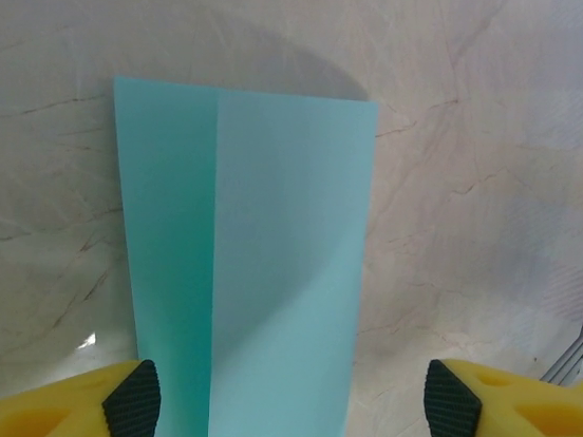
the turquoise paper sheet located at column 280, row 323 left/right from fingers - 0.1 inches left
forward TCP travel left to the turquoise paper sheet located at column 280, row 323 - 1.1 inches
